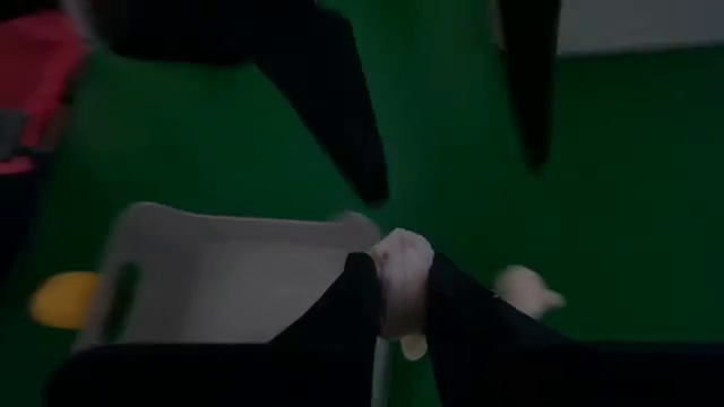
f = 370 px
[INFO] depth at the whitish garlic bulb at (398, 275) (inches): 3.5
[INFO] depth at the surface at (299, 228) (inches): 10.8
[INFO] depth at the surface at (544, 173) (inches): 10.1
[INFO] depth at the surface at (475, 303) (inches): 2.8
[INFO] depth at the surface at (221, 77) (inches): 15.3
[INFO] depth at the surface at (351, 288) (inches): 3.1
